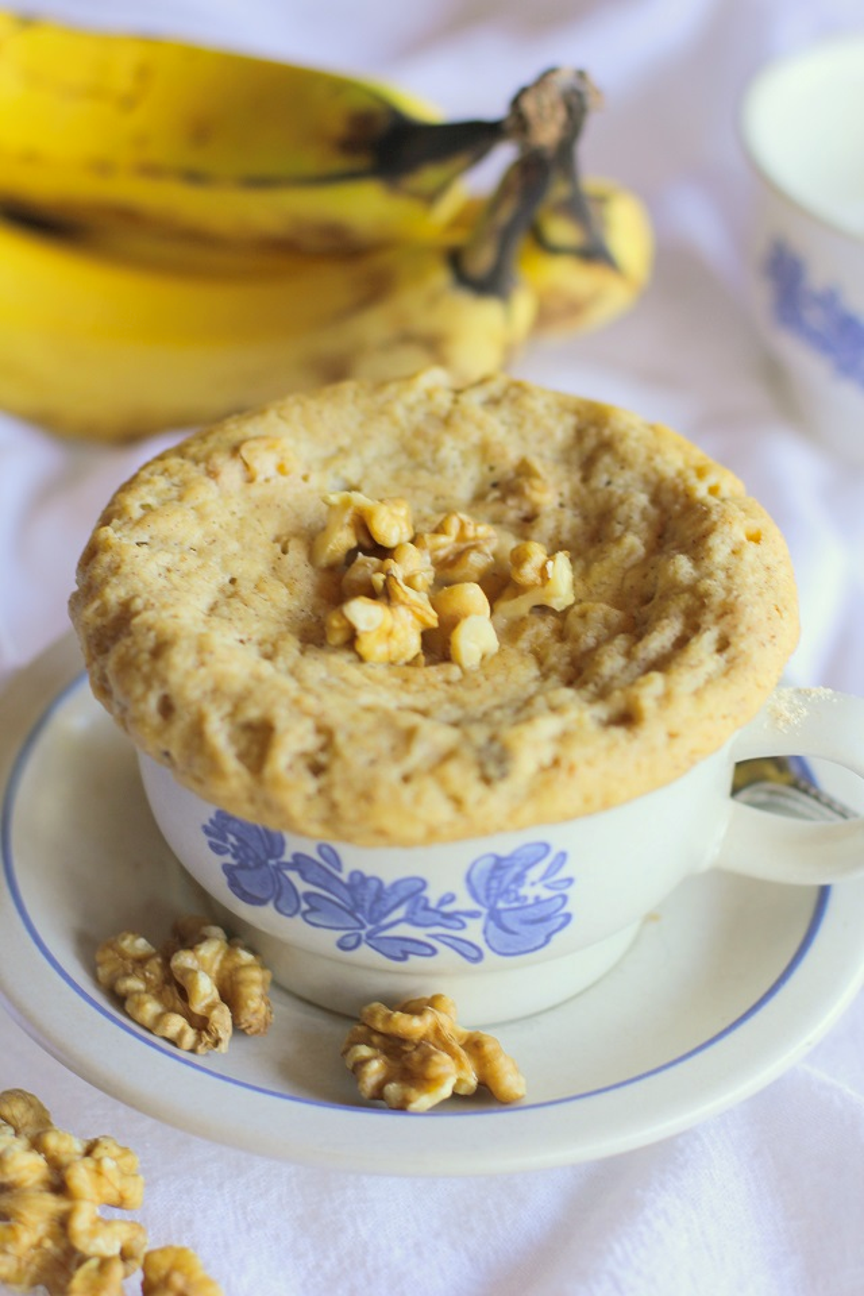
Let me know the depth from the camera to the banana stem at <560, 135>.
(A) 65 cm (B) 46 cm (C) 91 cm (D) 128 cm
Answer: B
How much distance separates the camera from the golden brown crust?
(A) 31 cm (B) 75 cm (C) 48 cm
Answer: A
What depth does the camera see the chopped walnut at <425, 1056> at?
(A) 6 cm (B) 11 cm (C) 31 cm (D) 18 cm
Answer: C
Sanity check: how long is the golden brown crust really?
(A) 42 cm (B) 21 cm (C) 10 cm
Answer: C
